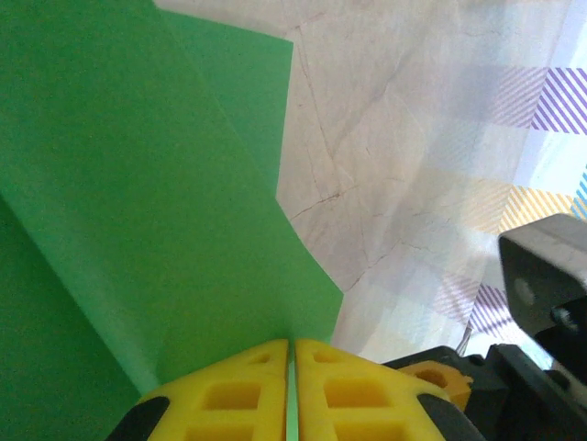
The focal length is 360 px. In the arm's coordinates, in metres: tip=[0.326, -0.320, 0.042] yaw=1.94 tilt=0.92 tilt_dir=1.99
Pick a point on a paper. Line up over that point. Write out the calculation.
Paper: pixel (137, 185)
Where the gripper would land: (232, 324)
Gap right in the image ≈ -0.028 m
Gap up in the image ≈ 0.053 m
Image right, in the arm's axes = (cos(yaw), sin(yaw)) = (cos(1.94), sin(1.94)) = (-0.361, 0.933)
Image up, in the arm's axes = (-sin(yaw), cos(yaw)) = (-0.933, -0.361)
Move = gap right · image right + gap up · image up = -0.028 · (-0.361, 0.933) + 0.053 · (-0.933, -0.361) = (-0.039, -0.045) m
Goal = tip + move = (0.326, -0.320) + (-0.039, -0.045) = (0.287, -0.365) m
Length of the move = √((-0.039)² + (-0.045)²) = 0.060 m
Lined up before moving (within 0.02 m)? 0.060 ≥ 0.02, so no
